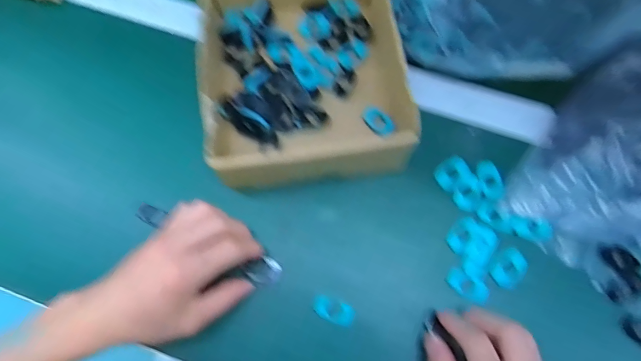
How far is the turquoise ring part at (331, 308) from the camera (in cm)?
30.8
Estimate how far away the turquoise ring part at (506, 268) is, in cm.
32.4
